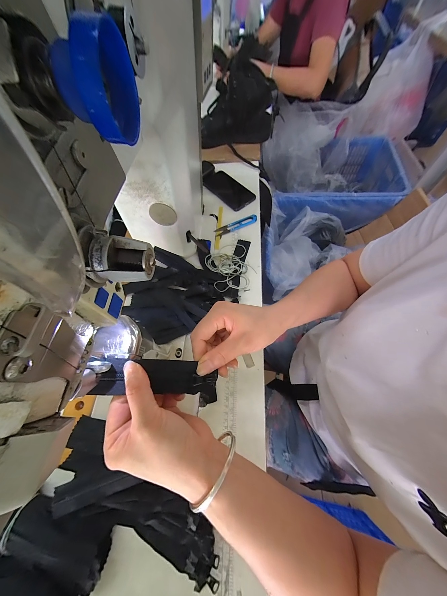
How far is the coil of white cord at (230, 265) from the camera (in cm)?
45.0
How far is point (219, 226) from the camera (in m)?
0.51
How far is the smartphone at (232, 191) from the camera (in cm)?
57.8
